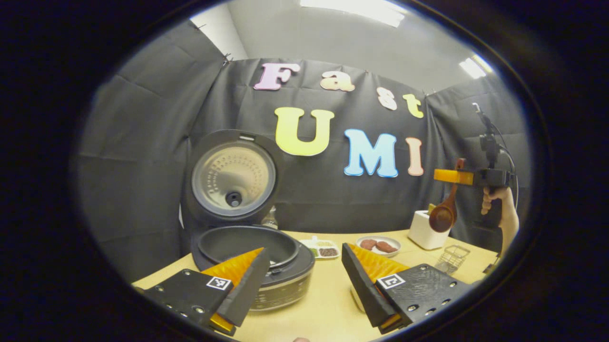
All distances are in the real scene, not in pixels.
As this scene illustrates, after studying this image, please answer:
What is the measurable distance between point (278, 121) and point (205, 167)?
643 mm

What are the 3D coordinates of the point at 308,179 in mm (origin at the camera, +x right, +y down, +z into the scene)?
(14, 32, 833)

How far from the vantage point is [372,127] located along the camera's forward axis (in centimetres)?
88.9

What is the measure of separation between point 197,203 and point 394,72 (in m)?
1.83

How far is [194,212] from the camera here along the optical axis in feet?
0.96

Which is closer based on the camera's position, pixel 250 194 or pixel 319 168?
pixel 250 194

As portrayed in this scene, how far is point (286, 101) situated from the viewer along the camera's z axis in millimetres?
855

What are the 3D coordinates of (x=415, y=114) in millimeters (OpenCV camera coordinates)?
(898, -563, 911)

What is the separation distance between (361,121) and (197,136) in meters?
1.05

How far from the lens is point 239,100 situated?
811mm

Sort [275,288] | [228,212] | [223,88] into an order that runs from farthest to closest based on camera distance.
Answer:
[223,88]
[228,212]
[275,288]

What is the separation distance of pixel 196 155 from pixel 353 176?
2.597 feet

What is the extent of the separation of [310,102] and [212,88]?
2.409ft

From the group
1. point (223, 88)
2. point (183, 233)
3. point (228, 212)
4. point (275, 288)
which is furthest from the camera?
point (223, 88)

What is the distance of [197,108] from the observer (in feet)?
2.34

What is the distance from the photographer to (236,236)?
355 millimetres

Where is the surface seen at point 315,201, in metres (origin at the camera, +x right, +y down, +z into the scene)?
(0.054, 0.168, 0.831)

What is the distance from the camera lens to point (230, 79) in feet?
2.65

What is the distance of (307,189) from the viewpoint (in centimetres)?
83.0

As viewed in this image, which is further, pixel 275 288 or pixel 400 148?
pixel 400 148

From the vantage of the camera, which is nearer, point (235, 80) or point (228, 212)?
point (228, 212)

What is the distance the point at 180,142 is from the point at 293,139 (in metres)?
0.68

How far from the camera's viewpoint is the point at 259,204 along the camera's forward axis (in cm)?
42.9
